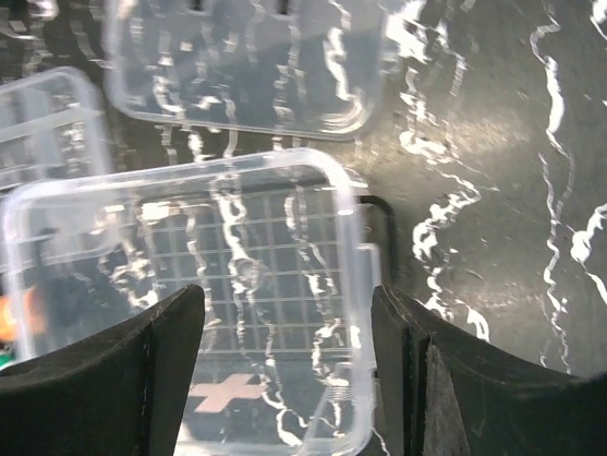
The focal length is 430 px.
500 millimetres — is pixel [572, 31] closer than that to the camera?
yes
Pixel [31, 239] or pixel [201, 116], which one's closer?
pixel [31, 239]
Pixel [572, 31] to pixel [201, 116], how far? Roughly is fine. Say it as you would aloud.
two hundred seventy-three millimetres
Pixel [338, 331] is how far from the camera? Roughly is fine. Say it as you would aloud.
three hundred forty millimetres
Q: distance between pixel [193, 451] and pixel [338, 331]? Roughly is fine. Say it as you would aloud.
one hundred sixty-nine millimetres
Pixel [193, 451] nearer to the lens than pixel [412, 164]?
no
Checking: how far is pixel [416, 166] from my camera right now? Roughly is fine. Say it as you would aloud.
three hundred fourteen millimetres
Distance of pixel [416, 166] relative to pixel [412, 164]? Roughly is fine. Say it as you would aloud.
four millimetres
